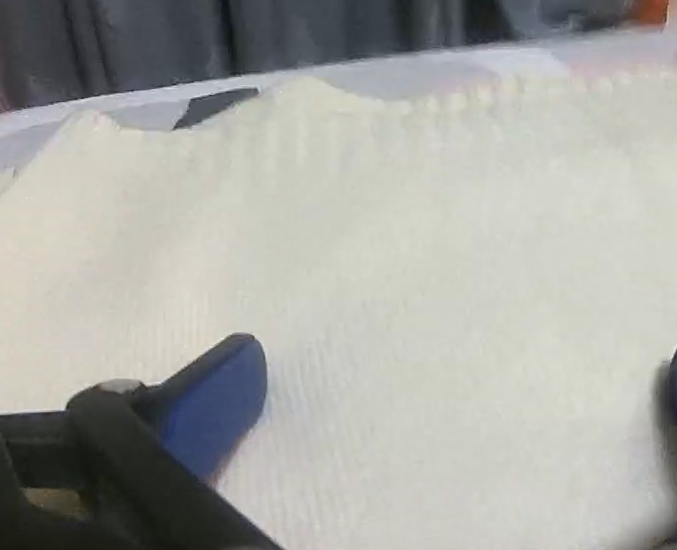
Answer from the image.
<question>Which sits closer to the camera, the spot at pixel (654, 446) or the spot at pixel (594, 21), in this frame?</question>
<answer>the spot at pixel (654, 446)</answer>
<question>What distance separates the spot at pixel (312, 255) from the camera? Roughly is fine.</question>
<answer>19 cm</answer>
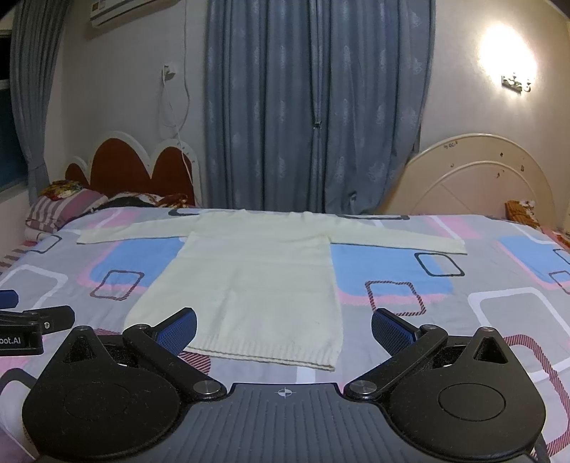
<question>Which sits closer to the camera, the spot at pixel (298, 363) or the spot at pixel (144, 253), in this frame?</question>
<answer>the spot at pixel (298, 363)</answer>
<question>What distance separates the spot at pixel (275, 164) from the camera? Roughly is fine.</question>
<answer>158 cm</answer>
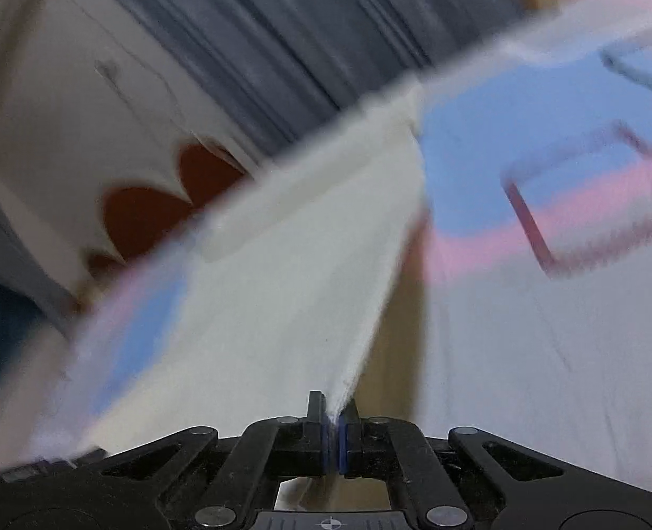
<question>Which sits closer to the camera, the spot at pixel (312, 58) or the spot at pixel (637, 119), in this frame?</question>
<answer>the spot at pixel (637, 119)</answer>
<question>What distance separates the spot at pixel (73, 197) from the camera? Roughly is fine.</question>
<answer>194 cm</answer>
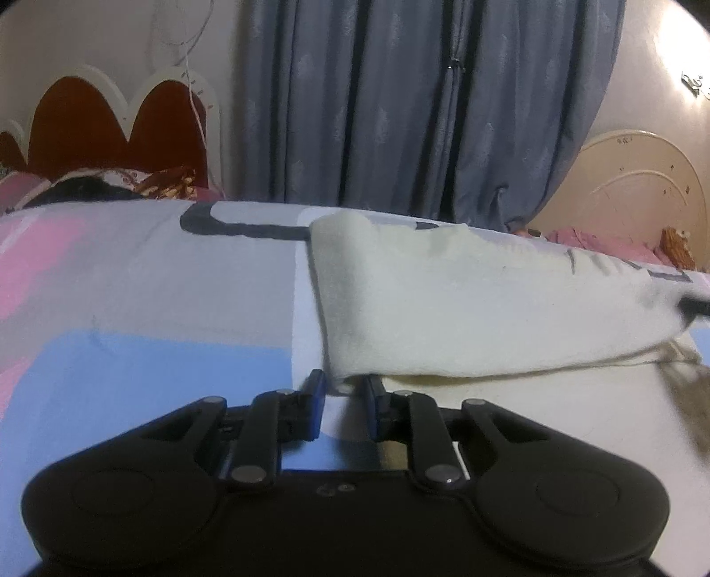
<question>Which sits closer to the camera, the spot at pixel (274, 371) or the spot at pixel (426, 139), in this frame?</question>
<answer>the spot at pixel (274, 371)</answer>
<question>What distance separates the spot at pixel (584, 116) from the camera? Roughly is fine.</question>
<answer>84 cm</answer>
